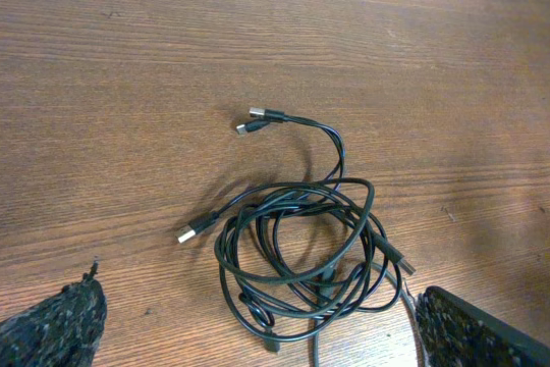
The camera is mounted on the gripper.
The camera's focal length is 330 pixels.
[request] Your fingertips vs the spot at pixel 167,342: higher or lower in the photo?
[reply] higher
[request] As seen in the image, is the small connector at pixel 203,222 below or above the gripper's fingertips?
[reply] above
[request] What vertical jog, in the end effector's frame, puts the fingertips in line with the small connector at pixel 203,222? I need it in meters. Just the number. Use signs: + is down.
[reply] 0.061
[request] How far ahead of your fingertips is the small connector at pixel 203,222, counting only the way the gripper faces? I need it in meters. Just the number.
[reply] 0.136
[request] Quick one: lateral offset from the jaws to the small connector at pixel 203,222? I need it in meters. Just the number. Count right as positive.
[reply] -0.048
